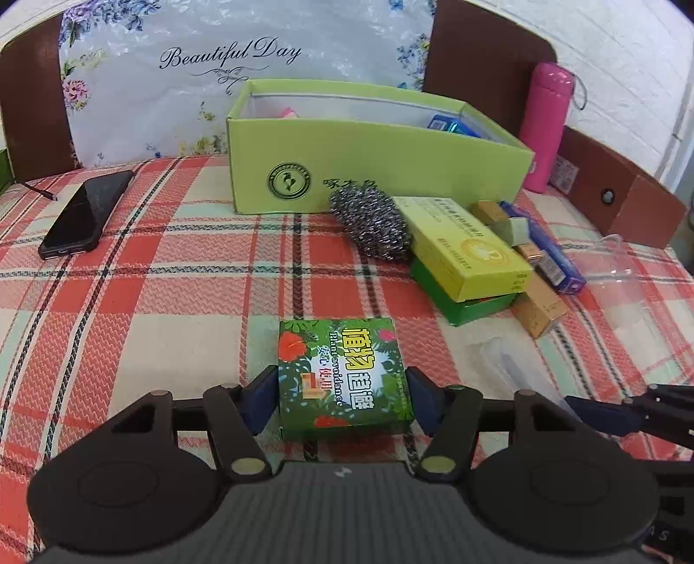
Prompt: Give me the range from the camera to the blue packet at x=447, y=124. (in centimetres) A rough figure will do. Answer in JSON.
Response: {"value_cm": 31}

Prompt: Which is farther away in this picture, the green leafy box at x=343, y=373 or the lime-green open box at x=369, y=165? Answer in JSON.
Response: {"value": "lime-green open box"}

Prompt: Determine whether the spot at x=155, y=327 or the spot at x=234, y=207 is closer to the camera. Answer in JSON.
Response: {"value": "spot at x=155, y=327"}

